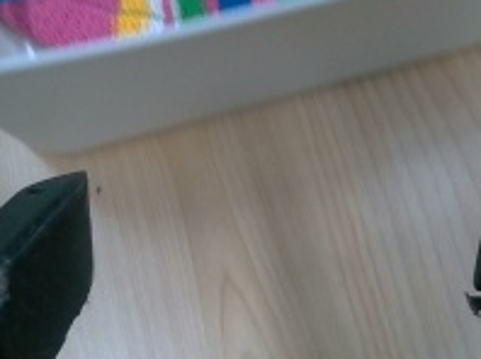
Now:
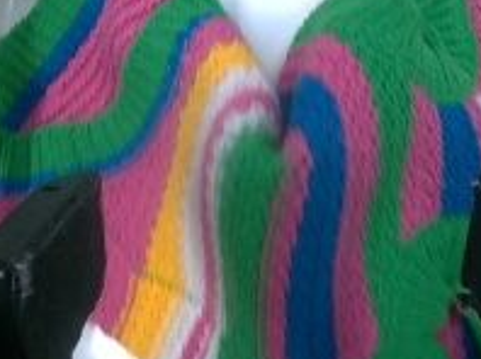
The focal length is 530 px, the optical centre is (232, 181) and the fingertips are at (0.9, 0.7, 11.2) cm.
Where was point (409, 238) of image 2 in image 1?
out of view
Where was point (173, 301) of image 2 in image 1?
[143, 22]
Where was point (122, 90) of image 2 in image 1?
out of view
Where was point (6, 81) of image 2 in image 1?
out of view
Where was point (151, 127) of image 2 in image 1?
out of view
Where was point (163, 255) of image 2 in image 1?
out of view
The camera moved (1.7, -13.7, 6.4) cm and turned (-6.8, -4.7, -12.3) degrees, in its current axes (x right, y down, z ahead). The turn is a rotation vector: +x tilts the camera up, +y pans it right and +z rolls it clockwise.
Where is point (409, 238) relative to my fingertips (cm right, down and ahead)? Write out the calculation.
Match in image 1: out of view, so can't triangulate
Depth ~ 15.8 cm
Right of the camera = (x - centre x) * depth / focal length = (409 - 232) * 15.8 / 530 = 5.3 cm
Down from the camera = (y - centre y) * depth / focal length = (238 - 181) * 15.8 / 530 = 1.7 cm
Offset = (right, down, depth) - fingertips = (5.3, 1.7, 15.8) - (0.9, 0.7, 11.2) = (4.4, 1.0, 4.6) cm
Between the fingers? no
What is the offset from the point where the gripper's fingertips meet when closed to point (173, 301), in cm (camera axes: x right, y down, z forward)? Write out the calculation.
Match in image 1: (143, 22)
Lens distortion: small
Without the rotation = (143, 22) rotated by (6.8, 4.7, 12.3) degrees = (228, -59)
Parallax in y = -59 - 301 = -360 px
Pixels from centre = -59 - 181 = -240 px
Depth = (focal length * move down - pixels from centre * move ahead) / parallax = (530 * (-13.7) - (-240) * 6.4) / (-360) = (-7261 - (-1536)) / (-360) = -5725 / (-360) = 15.9 cm
Right of the camera = (x - centre x) * depth / focal length = (173 - 232) * 15.9 / 530 = -1.8 cm
Down from the camera = (y - centre y) * depth / focal length = (301 - 181) * 15.9 / 530 = 3.6 cm
Offset = (right, down, depth) - fingertips = (-1.8, 3.6, 15.9) - (0.9, 0.7, 11.2) = (-2.7, 2.9, 4.7) cm
Between the fingers? no
